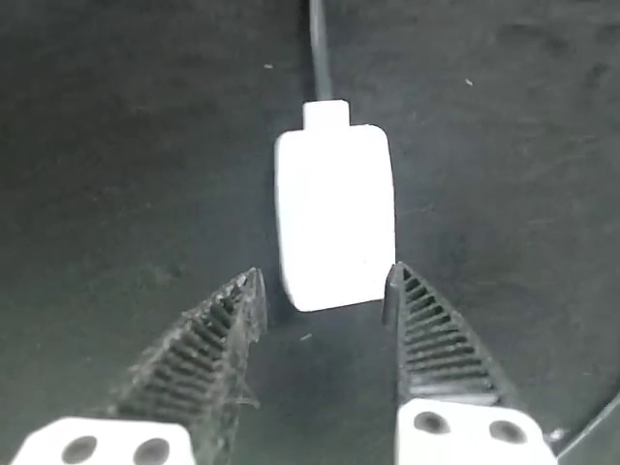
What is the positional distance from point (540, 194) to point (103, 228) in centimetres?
14.0

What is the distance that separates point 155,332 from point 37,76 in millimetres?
79

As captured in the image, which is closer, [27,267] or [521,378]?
[27,267]

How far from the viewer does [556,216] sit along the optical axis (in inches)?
6.05

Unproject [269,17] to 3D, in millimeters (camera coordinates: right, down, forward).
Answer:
(-10, -57, 122)

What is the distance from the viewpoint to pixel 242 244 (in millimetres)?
135

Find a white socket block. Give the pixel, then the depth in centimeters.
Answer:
(334, 207), 12.6 centimeters

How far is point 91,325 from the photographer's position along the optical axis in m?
0.133

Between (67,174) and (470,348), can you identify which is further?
(67,174)

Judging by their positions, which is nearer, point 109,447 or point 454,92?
point 109,447

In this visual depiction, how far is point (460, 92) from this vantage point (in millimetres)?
136

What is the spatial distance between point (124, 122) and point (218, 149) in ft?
0.085

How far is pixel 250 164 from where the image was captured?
0.130m

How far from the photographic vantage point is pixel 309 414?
15.4cm

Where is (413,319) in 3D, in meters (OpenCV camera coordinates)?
(0.026, 0.022, 0.106)

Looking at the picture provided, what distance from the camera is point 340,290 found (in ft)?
0.431

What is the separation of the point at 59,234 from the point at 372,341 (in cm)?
10.3

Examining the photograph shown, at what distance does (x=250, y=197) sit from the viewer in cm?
13.2
